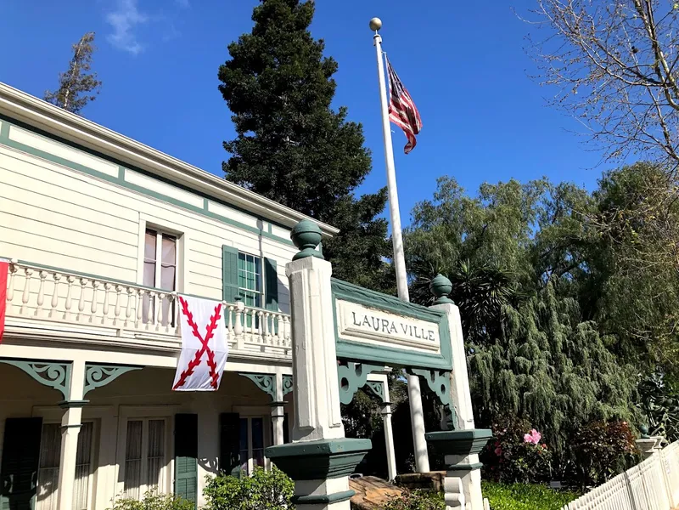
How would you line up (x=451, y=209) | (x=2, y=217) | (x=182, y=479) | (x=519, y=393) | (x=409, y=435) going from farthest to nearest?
(x=451, y=209), (x=409, y=435), (x=519, y=393), (x=182, y=479), (x=2, y=217)

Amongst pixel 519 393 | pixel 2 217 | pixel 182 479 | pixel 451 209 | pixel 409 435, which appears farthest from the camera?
pixel 451 209

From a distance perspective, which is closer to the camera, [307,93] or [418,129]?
[418,129]

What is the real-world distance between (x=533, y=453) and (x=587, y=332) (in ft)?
15.4

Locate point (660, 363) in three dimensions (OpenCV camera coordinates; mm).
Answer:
(11157, 3758, 19062)

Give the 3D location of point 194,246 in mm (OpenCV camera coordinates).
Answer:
(-3100, -173, 11758)

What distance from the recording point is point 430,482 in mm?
9500

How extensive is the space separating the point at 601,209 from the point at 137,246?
64.2ft

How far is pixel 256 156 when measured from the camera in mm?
22125

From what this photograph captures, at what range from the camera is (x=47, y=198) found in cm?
927

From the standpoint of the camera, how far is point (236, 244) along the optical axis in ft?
42.1

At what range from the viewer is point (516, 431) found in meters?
15.4

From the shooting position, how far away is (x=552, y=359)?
1723cm

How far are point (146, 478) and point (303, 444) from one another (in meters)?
8.47

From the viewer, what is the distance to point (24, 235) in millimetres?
8797

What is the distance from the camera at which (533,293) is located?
62.0 ft

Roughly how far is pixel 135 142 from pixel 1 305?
14.4 ft

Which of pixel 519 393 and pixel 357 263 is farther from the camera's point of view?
pixel 357 263

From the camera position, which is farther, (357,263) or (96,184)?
(357,263)

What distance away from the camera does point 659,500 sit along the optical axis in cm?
997

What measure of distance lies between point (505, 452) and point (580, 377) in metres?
3.37

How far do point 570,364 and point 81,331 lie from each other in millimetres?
14030

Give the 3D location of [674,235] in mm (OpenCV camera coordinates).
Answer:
(6248, -372, 10242)
